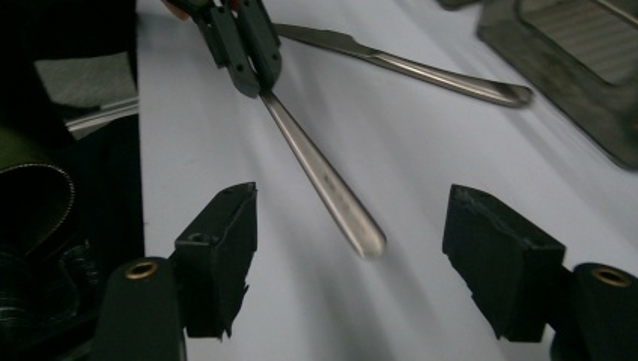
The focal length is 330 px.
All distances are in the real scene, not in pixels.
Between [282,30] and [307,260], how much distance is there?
20.4 cm

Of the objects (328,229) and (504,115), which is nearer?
(328,229)

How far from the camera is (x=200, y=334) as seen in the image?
0.069 meters

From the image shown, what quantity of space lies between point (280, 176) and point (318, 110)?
0.058 m

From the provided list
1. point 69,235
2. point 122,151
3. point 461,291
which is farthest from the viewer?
point 122,151

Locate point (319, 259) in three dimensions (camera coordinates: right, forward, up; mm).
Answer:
(1, 168, -41)

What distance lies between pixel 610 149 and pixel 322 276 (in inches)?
6.83

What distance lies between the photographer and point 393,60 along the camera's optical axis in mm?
238

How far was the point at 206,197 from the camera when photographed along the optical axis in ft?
0.643

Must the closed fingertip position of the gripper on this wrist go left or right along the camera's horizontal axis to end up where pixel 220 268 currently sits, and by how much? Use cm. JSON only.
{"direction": "left", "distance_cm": 2.9}

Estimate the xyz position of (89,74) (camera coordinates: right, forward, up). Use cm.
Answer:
(-88.2, 124.9, 40.8)

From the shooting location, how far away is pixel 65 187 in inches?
9.50

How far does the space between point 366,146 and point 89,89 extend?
136.6 centimetres

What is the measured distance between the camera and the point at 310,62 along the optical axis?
0.254 metres

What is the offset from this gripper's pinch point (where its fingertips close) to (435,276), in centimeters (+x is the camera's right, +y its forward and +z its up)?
(4.8, 4.5, -4.0)

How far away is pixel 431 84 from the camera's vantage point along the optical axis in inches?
8.97

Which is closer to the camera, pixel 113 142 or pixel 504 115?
pixel 504 115

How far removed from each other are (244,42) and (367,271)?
13.0 centimetres

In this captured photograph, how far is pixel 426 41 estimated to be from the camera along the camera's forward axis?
0.255 meters

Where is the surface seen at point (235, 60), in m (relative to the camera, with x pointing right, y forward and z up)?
(-0.039, 0.153, 0.056)

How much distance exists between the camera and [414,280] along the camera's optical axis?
157mm

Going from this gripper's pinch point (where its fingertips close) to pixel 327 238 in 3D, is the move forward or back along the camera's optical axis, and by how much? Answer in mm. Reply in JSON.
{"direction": "forward", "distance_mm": 62}

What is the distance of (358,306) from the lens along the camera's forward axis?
15.3 centimetres

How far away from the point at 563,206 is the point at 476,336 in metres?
0.085

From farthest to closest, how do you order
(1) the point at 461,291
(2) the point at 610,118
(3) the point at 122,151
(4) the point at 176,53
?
(3) the point at 122,151 → (4) the point at 176,53 → (2) the point at 610,118 → (1) the point at 461,291

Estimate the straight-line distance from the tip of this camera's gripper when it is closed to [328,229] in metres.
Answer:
0.067

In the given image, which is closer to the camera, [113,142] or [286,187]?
[286,187]
